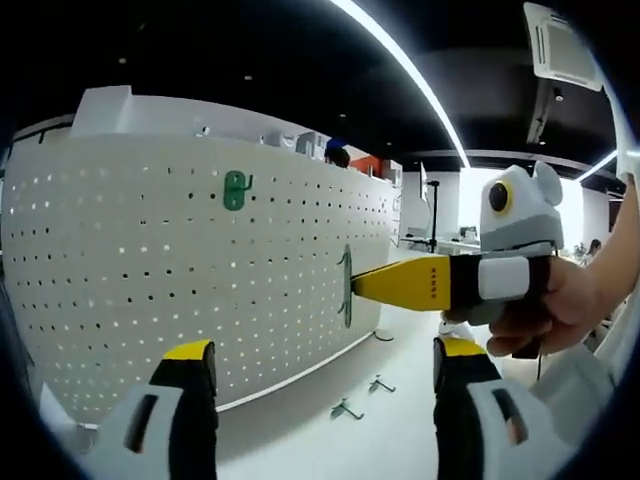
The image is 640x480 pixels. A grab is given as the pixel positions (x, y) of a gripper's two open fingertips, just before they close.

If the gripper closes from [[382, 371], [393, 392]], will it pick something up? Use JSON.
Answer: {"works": false, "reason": "slips"}

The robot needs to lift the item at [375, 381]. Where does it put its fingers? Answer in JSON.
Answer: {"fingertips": [[373, 371], [381, 394]]}

